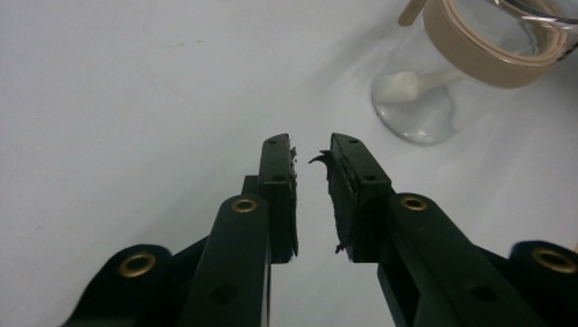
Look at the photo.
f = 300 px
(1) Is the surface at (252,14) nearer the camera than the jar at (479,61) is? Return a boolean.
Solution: False
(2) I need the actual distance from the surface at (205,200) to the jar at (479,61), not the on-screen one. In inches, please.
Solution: 7
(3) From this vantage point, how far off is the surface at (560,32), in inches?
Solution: 6
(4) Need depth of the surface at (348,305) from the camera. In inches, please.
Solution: 7
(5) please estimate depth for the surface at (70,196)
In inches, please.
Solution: 7
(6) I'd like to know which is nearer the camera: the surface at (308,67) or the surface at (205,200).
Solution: surface at (205,200)
